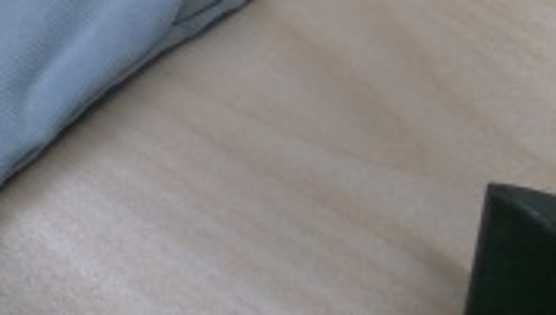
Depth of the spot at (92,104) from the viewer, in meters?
Around 0.116 m.

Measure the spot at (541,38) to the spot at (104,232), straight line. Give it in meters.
Around 0.090 m.

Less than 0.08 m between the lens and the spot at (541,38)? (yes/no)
No.

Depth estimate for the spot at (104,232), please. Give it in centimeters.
Around 10.4 cm.

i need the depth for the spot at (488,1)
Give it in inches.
Around 5.7 in.

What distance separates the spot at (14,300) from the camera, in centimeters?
Around 9.6 cm.

